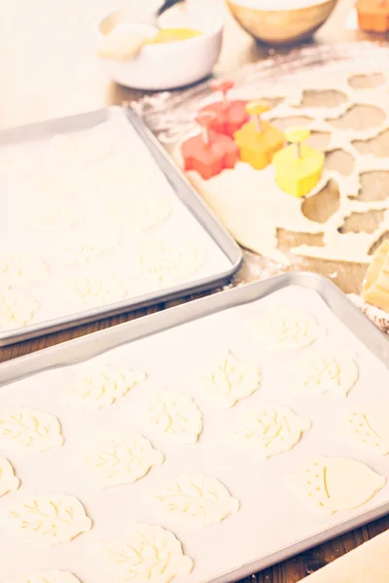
### Tell me the distance from the camera to the orange plastic object located at (x=259, y=138).
[a] 0.46 m
[b] 0.91 m
b

### Checking: how far is pixel (x=193, y=49) from my camera right now?
[a] 0.39 m
[b] 1.03 m
[c] 0.63 m
b

### What is the distance between the camera and pixel (x=324, y=177)?
[a] 2.14 m
[b] 0.89 m
[c] 3.33 m
[d] 1.38 m
b

### Let me know the depth of pixel (x=151, y=474).
[a] 1.35 m
[b] 2.90 m
[c] 0.62 m
c

### In this picture, how far from the camera is pixel (x=387, y=285)?
[a] 2.22 m
[b] 1.23 m
[c] 0.68 m
[d] 4.01 m
c

